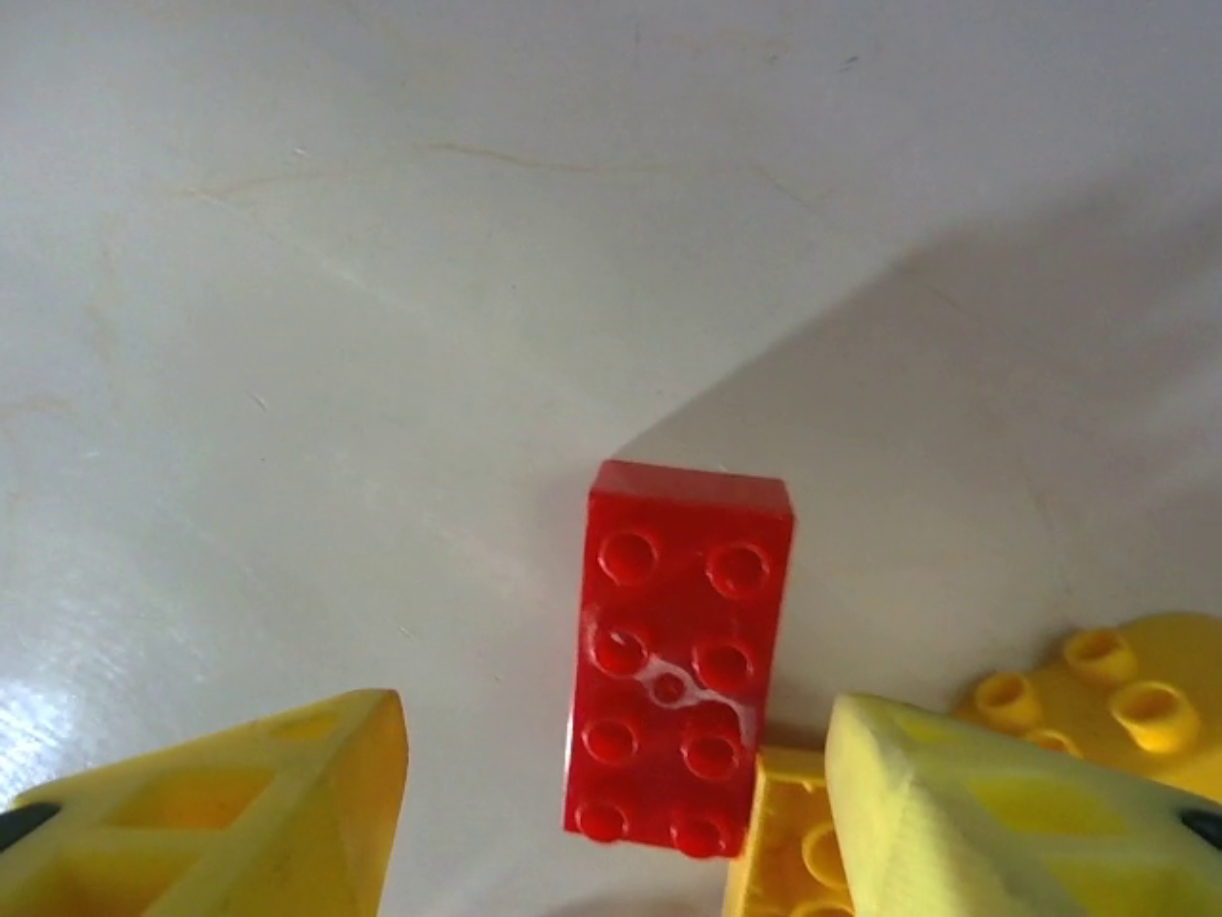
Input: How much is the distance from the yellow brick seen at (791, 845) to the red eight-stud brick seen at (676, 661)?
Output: 1.5 inches.
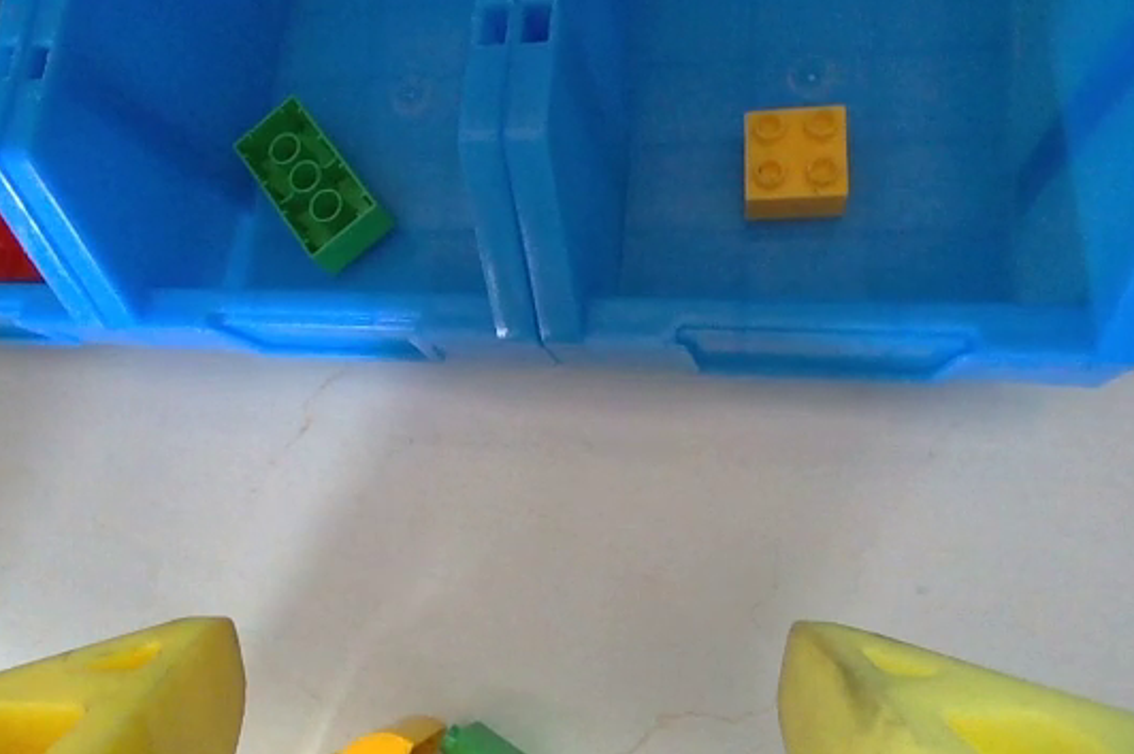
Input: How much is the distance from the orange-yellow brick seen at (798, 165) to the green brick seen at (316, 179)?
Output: 6.7 inches.
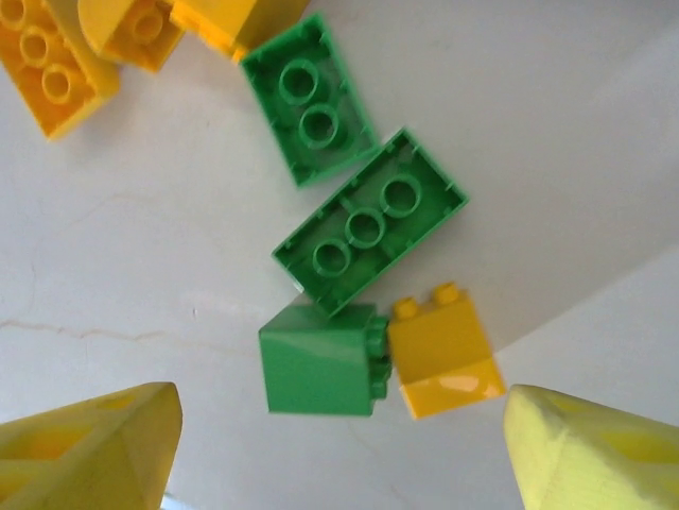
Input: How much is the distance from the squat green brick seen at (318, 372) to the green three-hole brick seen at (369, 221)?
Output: 2.1 inches.
